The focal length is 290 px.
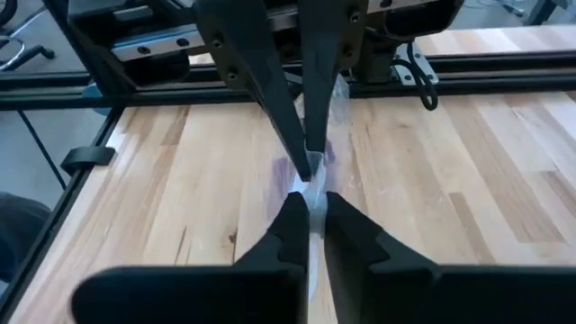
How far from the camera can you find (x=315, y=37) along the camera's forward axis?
0.401 ft

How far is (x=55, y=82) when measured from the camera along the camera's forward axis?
44.2 centimetres

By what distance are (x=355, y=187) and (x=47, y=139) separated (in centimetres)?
162.9

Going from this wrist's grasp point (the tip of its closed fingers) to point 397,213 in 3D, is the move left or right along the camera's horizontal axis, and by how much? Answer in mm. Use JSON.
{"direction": "right", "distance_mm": 100}

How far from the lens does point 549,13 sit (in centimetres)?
137.8

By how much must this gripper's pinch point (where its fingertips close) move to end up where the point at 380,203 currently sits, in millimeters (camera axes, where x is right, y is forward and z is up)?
(85, 194, -26)

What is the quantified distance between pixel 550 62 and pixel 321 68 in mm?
490

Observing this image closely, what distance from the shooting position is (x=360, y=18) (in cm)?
13.2

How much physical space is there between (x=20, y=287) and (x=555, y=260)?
0.479 metres

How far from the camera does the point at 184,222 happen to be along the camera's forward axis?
0.299 meters

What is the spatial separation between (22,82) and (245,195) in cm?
40.9

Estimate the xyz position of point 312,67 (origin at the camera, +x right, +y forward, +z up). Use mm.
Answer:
(10, 120, 38)

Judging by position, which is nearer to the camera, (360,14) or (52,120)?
(360,14)

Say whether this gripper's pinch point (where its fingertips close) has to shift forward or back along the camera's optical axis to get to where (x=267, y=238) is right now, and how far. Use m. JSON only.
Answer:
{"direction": "back", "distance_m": 0.039}

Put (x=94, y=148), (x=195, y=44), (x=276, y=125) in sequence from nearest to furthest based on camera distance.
(x=276, y=125) → (x=195, y=44) → (x=94, y=148)

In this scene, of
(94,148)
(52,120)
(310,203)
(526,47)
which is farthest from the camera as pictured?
(52,120)

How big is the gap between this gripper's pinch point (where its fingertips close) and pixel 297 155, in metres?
0.023

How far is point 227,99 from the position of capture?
16.44 inches

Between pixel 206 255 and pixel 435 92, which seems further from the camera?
pixel 435 92

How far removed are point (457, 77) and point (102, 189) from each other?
478mm

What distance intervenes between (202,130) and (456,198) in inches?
12.15

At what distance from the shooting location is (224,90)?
41.4cm

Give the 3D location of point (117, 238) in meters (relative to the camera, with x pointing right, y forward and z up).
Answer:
(-0.169, 0.290, -0.078)

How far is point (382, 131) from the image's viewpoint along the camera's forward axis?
37.1 centimetres

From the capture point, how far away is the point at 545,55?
43.1cm

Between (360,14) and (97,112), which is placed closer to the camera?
(360,14)

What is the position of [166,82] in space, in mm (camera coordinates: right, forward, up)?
(-72, 173, 46)
